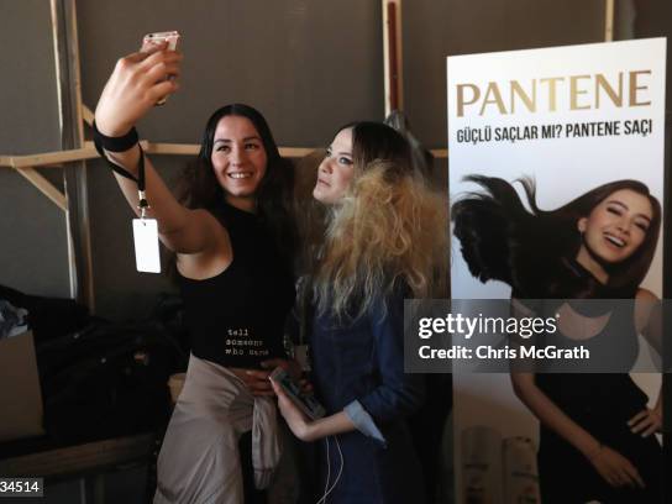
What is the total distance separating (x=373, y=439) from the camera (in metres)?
1.51

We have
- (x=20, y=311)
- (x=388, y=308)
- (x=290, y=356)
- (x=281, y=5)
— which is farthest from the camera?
(x=281, y=5)

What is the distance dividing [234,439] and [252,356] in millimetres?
198

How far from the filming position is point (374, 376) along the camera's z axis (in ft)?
4.99

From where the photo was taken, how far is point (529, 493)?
195 centimetres

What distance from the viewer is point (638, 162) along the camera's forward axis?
1.79 meters

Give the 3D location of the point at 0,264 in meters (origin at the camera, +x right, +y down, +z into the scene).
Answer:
(-1.20, 0.05, 2.39)

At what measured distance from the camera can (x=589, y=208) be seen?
6.01ft

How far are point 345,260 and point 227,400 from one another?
1.44 feet

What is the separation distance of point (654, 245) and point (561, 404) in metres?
0.51

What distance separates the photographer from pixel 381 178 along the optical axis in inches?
61.4

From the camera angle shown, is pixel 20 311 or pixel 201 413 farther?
pixel 20 311

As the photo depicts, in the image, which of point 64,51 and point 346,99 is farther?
point 346,99

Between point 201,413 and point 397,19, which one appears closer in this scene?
point 201,413

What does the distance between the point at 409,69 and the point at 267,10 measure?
758 mm

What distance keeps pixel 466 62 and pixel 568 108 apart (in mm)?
310

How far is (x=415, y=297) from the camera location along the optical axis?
1.51 metres

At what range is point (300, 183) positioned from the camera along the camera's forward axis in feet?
6.18

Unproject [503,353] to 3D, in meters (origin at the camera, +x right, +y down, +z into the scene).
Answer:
(0.48, 0.29, 1.93)

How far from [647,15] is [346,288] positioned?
9.63ft

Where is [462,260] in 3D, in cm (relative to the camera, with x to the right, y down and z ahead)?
(37, 2, 195)

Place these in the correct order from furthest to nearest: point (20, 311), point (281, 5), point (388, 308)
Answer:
point (281, 5) → point (20, 311) → point (388, 308)

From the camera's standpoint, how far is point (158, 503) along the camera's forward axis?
5.19 feet
